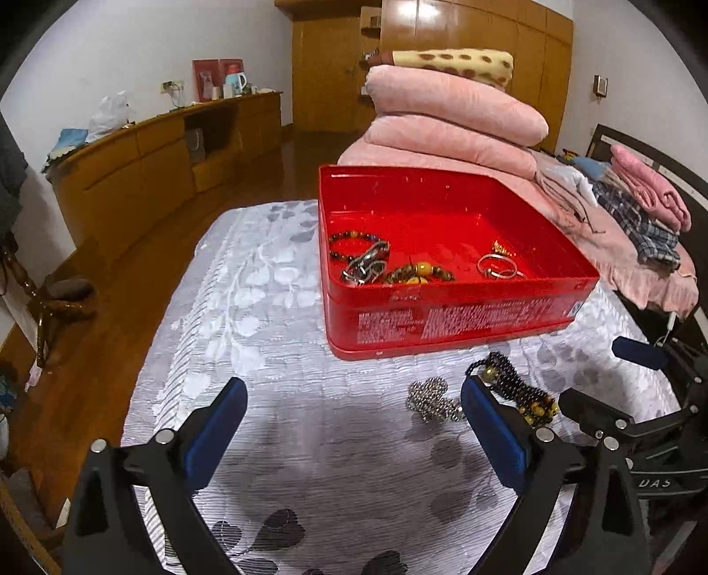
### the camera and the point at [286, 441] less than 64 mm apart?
no

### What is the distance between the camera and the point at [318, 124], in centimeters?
321.1

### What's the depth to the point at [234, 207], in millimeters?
1402

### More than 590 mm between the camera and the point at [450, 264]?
no

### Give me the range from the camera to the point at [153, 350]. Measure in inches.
7.0

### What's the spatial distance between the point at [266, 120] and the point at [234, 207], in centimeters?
127.4

